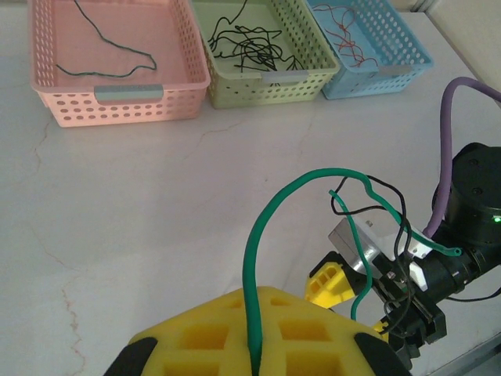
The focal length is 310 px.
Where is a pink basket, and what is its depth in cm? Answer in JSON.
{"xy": [159, 27], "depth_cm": 54.2}
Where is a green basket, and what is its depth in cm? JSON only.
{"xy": [232, 88], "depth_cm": 45.4}
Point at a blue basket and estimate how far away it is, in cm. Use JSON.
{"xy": [378, 30], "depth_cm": 66.0}
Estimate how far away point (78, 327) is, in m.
0.322
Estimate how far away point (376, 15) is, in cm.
65.8
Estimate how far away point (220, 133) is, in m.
0.479
